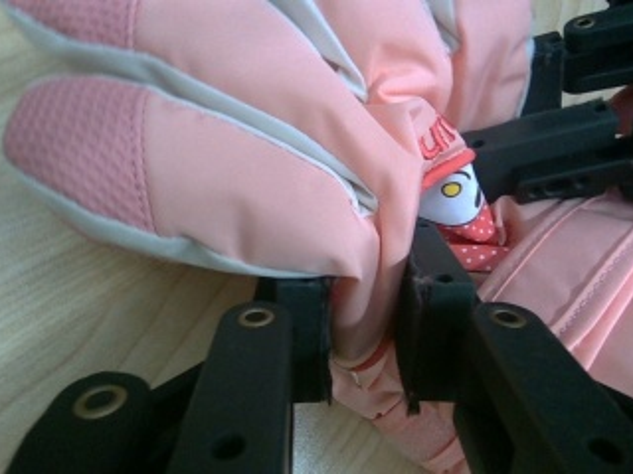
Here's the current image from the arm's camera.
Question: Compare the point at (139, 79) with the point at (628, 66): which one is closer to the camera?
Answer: The point at (139, 79)

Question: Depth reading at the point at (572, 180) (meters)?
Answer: Around 0.099 m

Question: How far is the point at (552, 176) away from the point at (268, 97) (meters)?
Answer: Around 0.070 m

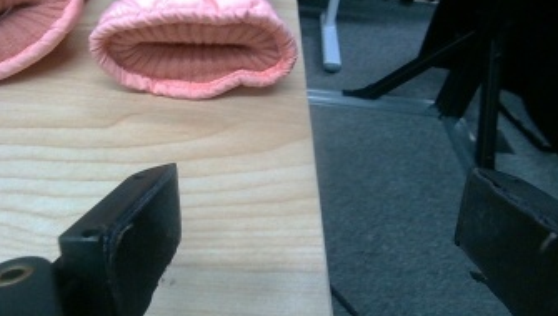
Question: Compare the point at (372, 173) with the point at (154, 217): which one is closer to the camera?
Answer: The point at (154, 217)

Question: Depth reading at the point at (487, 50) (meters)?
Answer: Around 1.084 m

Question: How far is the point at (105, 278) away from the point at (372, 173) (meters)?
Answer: Around 1.017 m

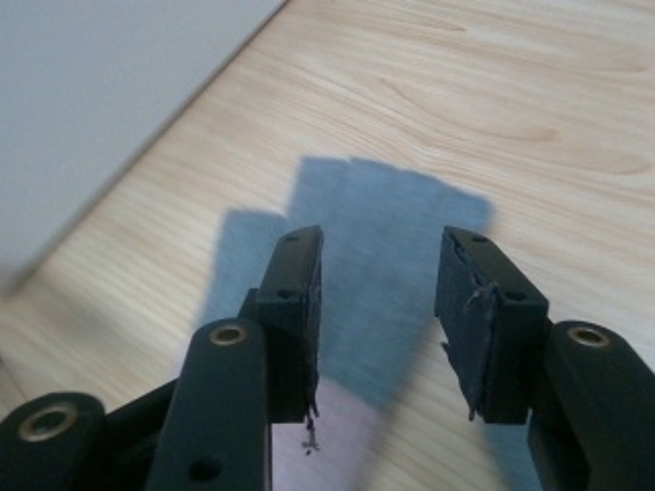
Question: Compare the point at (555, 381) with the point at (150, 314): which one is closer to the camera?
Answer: The point at (555, 381)

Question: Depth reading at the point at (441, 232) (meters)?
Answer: Around 0.190 m

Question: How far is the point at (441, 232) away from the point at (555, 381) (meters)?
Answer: Around 0.129 m

